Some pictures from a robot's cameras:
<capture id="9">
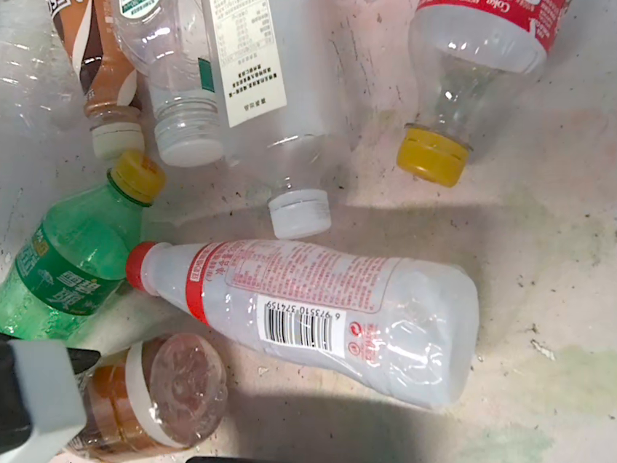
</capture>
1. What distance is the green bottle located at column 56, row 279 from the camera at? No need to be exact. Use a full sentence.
The green bottle located at column 56, row 279 has a depth from the camera of 288 mm.
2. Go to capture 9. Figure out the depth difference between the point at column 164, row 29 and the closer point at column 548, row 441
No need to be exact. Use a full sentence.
The point at column 164, row 29 is farther from the camera than the point at column 548, row 441 by 44 mm.
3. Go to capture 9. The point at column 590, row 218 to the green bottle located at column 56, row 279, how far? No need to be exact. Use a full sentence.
The vector from the point at column 590, row 218 to the green bottle located at column 56, row 279 has a length of 286 mm.
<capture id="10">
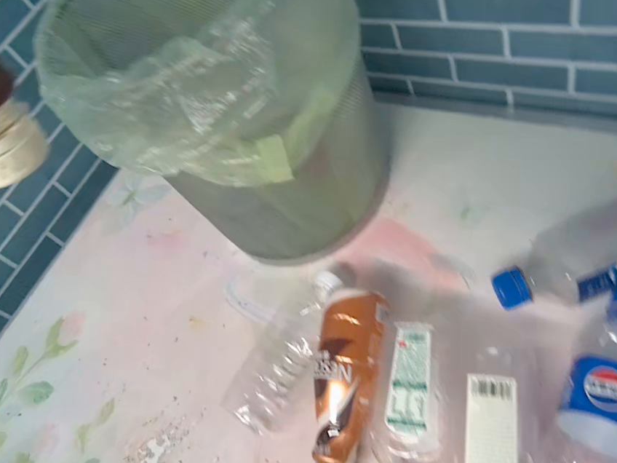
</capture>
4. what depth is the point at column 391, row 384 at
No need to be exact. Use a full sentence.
The distance between the lens and the point at column 391, row 384 is 393 mm.
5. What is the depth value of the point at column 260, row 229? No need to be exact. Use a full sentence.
The distance from the camera to the point at column 260, row 229 is 499 mm.
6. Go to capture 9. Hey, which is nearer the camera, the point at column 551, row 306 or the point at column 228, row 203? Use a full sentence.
Between the point at column 551, row 306 and the point at column 228, row 203, the one closer to the camera is the point at column 551, row 306.
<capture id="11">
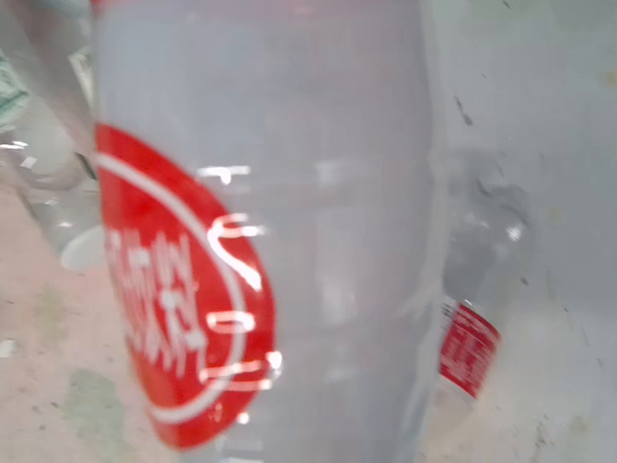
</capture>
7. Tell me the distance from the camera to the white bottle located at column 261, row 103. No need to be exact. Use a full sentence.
The distance between the lens and the white bottle located at column 261, row 103 is 50 mm.
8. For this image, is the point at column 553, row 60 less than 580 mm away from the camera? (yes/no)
yes
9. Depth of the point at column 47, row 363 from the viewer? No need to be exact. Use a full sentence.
From where the picture was taken, the point at column 47, row 363 is about 281 mm away.
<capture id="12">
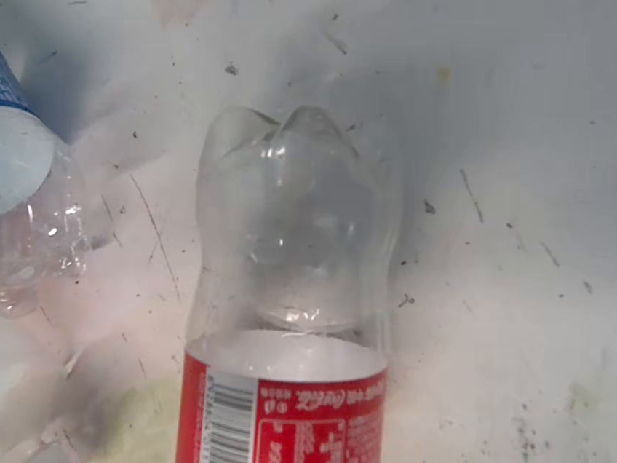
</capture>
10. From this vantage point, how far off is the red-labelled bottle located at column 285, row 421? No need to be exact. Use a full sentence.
In camera coordinates, the red-labelled bottle located at column 285, row 421 has a depth of 124 mm.
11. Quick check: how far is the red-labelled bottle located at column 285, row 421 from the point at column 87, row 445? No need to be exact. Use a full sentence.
As the crow flies, the red-labelled bottle located at column 285, row 421 to the point at column 87, row 445 is 118 mm.
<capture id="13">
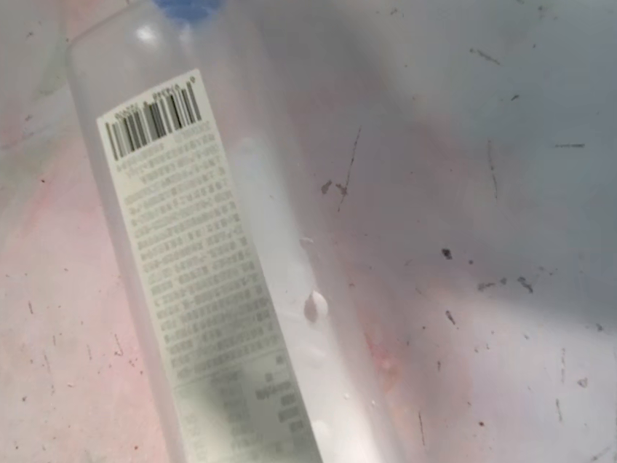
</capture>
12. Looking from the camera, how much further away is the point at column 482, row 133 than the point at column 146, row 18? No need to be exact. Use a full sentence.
The front-to-back separation from the point at column 146, row 18 back to the point at column 482, row 133 is 33 mm.
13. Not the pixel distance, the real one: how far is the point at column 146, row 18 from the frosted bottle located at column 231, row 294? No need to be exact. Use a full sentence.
The segment joining the point at column 146, row 18 and the frosted bottle located at column 231, row 294 has a length of 78 mm.
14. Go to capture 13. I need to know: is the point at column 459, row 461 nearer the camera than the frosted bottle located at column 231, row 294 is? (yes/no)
no
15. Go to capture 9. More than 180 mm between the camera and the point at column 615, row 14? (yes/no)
yes
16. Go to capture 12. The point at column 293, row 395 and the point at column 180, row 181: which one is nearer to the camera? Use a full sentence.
From the camera's viewpoint, the closer of the point at column 293, row 395 and the point at column 180, row 181 is the point at column 293, row 395.
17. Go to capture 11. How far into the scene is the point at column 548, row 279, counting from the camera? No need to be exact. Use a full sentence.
The z-distance from the camera to the point at column 548, row 279 is 295 mm.
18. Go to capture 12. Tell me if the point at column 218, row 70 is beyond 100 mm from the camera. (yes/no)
yes
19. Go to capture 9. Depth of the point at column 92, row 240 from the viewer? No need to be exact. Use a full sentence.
The depth of the point at column 92, row 240 is 291 mm.
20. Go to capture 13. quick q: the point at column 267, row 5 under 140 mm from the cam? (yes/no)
no
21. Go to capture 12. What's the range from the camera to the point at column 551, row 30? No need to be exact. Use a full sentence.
The point at column 551, row 30 has a depth from the camera of 172 mm.
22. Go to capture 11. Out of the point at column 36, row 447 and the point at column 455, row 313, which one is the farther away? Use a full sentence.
Comparing the point at column 455, row 313 and the point at column 36, row 447, the more distant object is the point at column 36, row 447.
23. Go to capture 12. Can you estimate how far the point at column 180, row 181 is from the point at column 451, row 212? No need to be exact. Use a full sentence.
Taking depth into account, the point at column 451, row 212 and the point at column 180, row 181 are 104 mm apart.
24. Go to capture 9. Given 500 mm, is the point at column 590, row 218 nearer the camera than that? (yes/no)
yes
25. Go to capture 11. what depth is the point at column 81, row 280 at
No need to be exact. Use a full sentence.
The point at column 81, row 280 sits 293 mm from the camera.
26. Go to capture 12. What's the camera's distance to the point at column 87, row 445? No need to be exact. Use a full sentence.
From where the picture was taken, the point at column 87, row 445 is about 198 mm away.
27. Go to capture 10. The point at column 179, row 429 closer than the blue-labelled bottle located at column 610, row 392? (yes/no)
no
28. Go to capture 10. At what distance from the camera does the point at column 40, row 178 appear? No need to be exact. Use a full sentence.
The point at column 40, row 178 has a depth from the camera of 728 mm.
